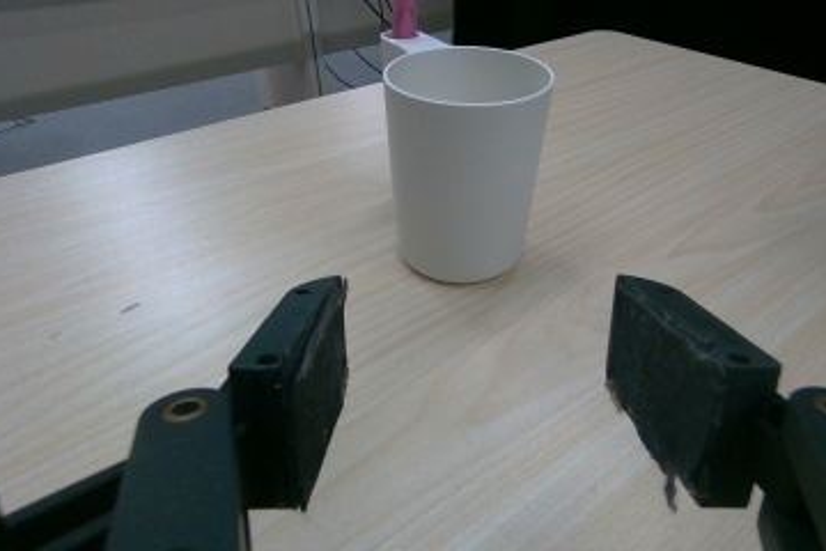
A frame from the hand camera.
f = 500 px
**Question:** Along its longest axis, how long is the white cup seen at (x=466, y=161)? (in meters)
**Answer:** It comes to about 0.115 meters.

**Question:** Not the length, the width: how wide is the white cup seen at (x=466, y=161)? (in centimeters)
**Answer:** 6.7 centimeters or so.

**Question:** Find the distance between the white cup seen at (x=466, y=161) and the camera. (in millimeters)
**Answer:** Approximately 205 millimeters.

